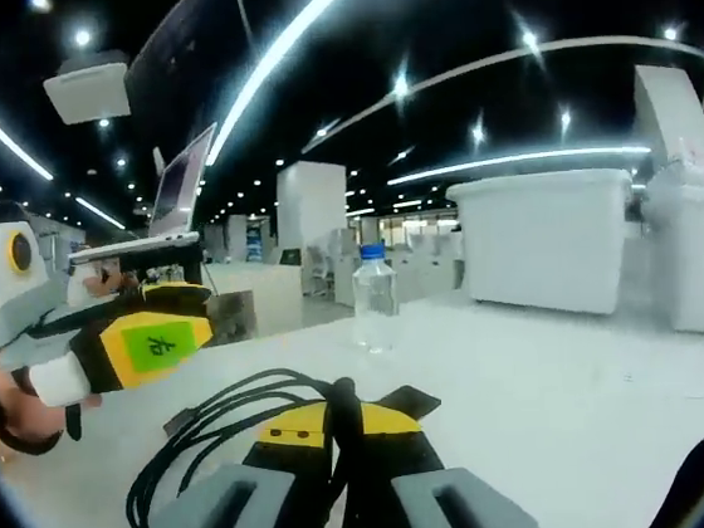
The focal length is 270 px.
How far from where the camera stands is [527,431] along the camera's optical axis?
0.461 feet

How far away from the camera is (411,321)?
18.91 inches

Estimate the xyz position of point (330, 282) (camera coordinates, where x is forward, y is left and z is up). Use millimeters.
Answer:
(4151, 343, -284)

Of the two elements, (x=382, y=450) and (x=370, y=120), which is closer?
(x=382, y=450)

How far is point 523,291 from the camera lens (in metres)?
0.47

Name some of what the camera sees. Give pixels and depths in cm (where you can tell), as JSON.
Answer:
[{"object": "bundled cable", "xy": [343, 406]}, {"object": "clear water bottle", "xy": [375, 298]}, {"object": "white desk", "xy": [543, 389], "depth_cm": 19.1}, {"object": "open laptop", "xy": [185, 187], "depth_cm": 46.9}]

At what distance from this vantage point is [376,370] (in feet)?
0.95

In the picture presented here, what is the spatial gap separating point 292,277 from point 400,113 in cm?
297.6

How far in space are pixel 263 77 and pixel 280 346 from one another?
2664 millimetres

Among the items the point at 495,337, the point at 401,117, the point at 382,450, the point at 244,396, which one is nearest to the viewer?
the point at 382,450

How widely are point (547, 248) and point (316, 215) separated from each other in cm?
441.1

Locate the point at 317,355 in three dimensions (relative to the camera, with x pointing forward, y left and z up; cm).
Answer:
(34.3, 4.7, -12.3)

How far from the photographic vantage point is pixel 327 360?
12.79 inches

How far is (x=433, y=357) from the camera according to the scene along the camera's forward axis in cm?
31.1

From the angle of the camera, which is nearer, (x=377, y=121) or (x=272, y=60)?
(x=272, y=60)

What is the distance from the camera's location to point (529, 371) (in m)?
0.23

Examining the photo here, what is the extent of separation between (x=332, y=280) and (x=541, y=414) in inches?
156.52

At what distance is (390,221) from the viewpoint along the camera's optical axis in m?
4.95
